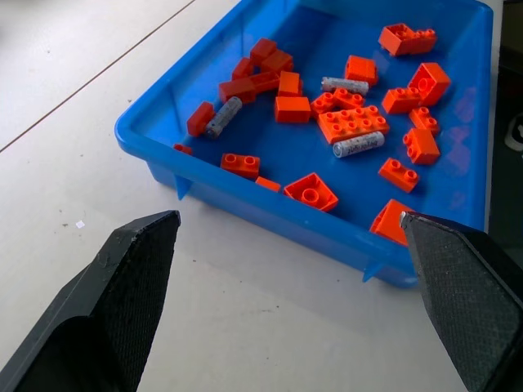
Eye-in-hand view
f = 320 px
<question>I'd like the real length of the orange brick near column 405, row 179, please. Use inches. No need to be exact.</question>
<answer>Approx. 1 inch</answer>
